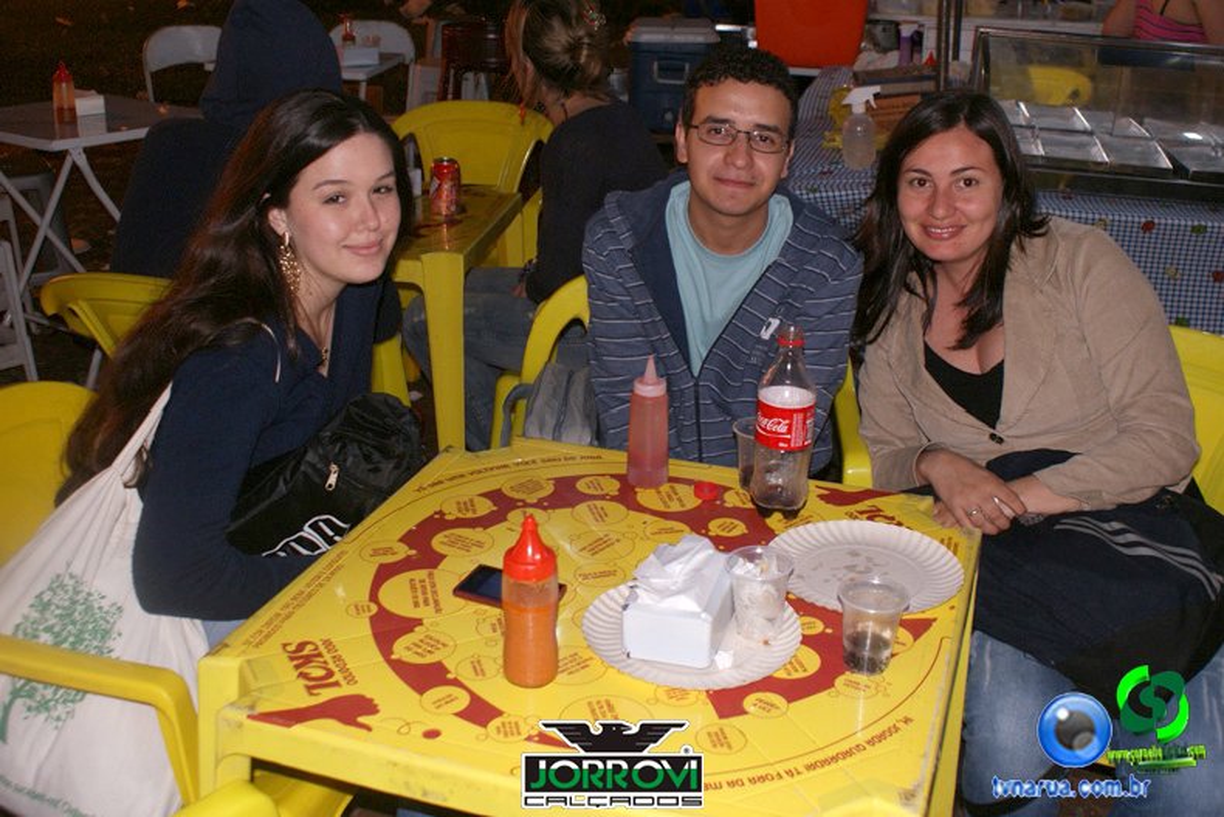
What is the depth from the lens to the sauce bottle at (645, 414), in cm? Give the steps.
Edge pixels: (647, 357), (647, 488)
Physical span across the line of sight ≈ 16.5 cm
Apparent span = 488 - 357 = 131 px
Focal length ≈ 1330 px
Distance from the camera = focal length × physical span / apparent span = 1330 × 16.5 / 131 = 167.5 cm
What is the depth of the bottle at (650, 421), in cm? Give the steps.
Edge pixels: (647, 357), (647, 488)
Physical span across the line of sight ≈ 16.5 cm
Apparent span = 488 - 357 = 131 px
Distance from the camera = focal length × physical span / apparent span = 1330 × 16.5 / 131 = 167.5 cm
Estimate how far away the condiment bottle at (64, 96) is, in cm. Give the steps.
Edge pixels: (60, 61), (65, 123)
Physical span across the line of sight ≈ 19.2 cm
Apparent span = √((65 - 60)² + (123 - 61)²) = 62 px
Distance from the camera = focal length × physical span / apparent span = 1330 × 19.2 / 62 = 411.9 cm
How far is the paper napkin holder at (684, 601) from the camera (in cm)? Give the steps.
Edge pixels: (691, 534), (692, 668)
Physical span across the line of sight ≈ 13.4 cm
Apparent span = √((692 - 691)² + (668 - 534)²) = 134 px
Distance from the camera = focal length × physical span / apparent span = 1330 × 13.4 / 134 = 133.0 cm
